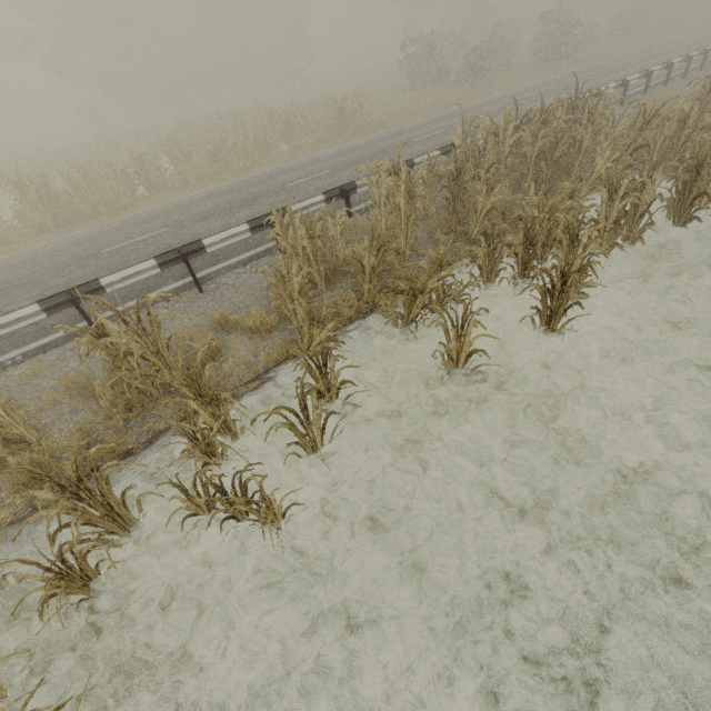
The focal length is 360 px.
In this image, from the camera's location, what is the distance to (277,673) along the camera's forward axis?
325 centimetres

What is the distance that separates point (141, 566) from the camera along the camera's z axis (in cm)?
417

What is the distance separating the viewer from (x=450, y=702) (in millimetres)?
2943

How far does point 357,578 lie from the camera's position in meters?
3.74

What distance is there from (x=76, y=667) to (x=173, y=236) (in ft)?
29.9

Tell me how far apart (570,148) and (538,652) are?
11.5m

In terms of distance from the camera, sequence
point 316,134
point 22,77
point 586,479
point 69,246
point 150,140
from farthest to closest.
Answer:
point 22,77
point 150,140
point 316,134
point 69,246
point 586,479

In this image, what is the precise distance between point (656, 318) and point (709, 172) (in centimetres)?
400

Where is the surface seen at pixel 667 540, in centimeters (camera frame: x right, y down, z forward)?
(314, 186, 358)

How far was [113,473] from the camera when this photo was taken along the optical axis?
15.2 feet

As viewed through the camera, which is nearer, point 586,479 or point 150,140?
point 586,479

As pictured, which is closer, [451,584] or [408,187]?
[451,584]

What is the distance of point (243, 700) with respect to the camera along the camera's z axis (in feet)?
10.3

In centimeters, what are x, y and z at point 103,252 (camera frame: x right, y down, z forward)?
(-670, -274, 947)

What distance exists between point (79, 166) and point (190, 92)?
30.6 metres

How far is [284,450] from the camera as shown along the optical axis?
510 cm

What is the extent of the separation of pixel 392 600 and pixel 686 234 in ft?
29.0

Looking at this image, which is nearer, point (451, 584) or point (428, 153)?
point (451, 584)

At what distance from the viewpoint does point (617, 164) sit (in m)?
7.93

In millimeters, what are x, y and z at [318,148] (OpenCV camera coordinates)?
(-1809, -10072, 17281)

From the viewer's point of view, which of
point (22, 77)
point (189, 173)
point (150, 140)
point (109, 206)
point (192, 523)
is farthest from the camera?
point (22, 77)
